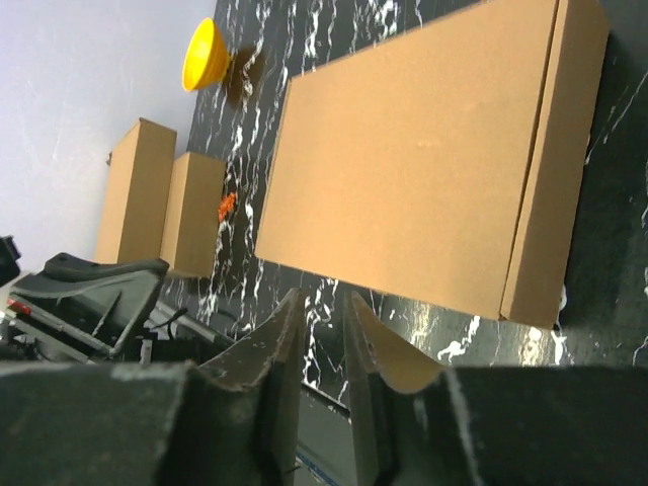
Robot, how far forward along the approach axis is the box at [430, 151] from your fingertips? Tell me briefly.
Estimated 12.2cm.

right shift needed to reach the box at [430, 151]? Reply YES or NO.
YES

